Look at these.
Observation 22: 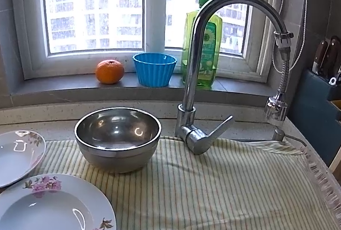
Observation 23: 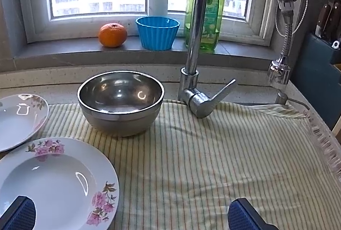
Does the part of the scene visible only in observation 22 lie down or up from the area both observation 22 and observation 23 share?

Up

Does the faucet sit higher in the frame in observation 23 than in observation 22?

Yes

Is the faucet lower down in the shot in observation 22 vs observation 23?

Yes

